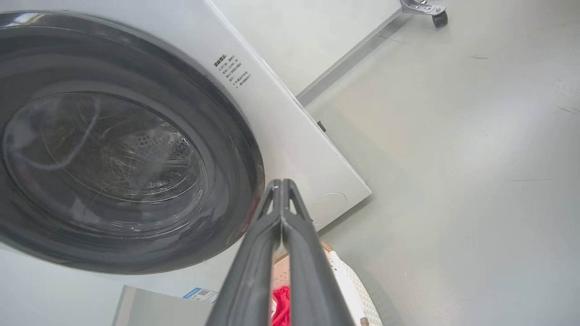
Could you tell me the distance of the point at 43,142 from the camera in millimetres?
324

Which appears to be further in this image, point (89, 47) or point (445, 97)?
point (445, 97)

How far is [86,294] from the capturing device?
38.75 inches

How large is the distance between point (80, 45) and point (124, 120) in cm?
12.5

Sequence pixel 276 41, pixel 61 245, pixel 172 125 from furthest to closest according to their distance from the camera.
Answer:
pixel 276 41, pixel 61 245, pixel 172 125

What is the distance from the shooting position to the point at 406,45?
2.768 ft

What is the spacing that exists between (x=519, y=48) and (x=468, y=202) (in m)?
0.455

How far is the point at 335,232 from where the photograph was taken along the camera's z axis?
1.959 ft

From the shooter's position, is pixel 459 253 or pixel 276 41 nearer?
pixel 459 253

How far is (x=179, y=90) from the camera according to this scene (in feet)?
0.971

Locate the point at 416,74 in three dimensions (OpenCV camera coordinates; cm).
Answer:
(41.0, -35.0, 72.9)

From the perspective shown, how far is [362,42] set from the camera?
0.901m

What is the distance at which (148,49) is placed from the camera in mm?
259

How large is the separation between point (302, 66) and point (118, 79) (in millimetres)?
777

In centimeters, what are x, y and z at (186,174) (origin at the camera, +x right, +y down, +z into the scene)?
(-19.7, -1.3, 42.2)

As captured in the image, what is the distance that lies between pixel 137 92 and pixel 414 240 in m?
0.542

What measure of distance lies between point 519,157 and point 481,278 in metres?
0.247

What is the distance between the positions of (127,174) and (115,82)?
200 millimetres

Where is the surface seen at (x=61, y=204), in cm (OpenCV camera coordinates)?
(-41.3, 4.3, 39.0)

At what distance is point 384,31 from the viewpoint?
0.944 m

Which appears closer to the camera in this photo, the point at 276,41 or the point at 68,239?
the point at 68,239

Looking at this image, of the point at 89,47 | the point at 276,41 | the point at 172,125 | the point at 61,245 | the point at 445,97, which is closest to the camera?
the point at 89,47

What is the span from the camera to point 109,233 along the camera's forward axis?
447mm
